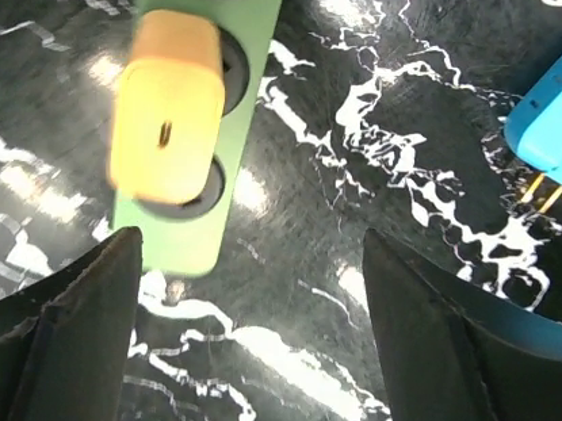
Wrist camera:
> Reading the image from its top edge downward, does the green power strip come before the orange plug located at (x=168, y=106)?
no
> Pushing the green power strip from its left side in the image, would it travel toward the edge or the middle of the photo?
the middle
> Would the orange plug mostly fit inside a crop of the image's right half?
no
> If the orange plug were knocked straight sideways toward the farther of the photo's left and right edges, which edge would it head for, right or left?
right
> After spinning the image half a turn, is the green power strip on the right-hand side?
yes
